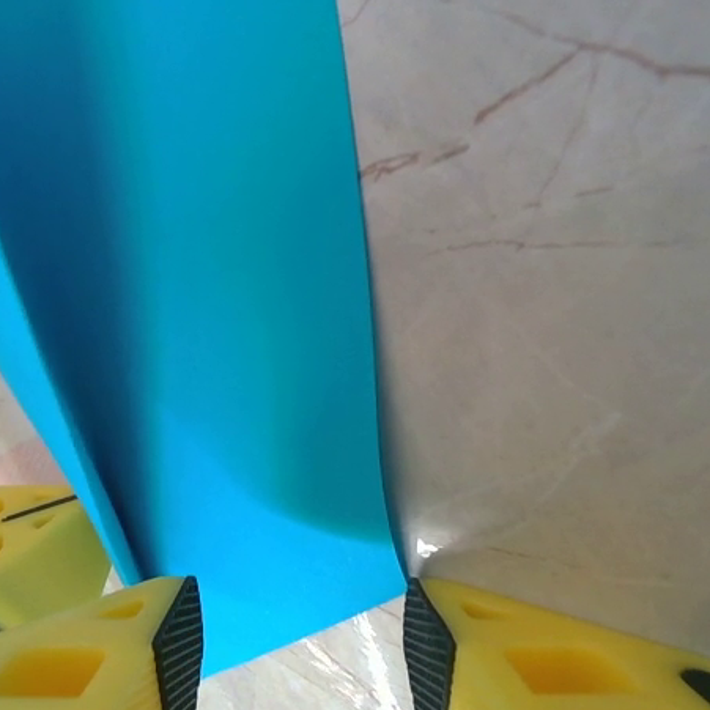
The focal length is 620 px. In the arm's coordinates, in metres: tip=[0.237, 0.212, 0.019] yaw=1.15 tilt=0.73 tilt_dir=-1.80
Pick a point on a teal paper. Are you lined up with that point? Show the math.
Teal paper: at (123, 170)
Going straight down, the gripper lands at: (346, 563)
Gap right in the picture ~ -0.037 m
Gap up in the picture ~ 0.058 m
Picture right, in the arm's axes = (cos(yaw), sin(yaw)) = (cos(1.15), sin(1.15)) = (0.408, 0.913)
Picture up, in the arm's axes = (-sin(yaw), cos(yaw)) = (-0.913, 0.408)
Move = gap right * picture right + gap up * picture up = -0.037 * (0.408, 0.913) + 0.058 * (-0.913, 0.408) = (-0.068, -0.010) m
Target = tip + move = (0.237, 0.212) + (-0.068, -0.010) = (0.169, 0.202) m
Length of the move = sqrt((-0.068)**2 + (-0.010)**2) = 0.069 m
Lined up (within 0.02 m)? 0.069 >= 0.02, so no
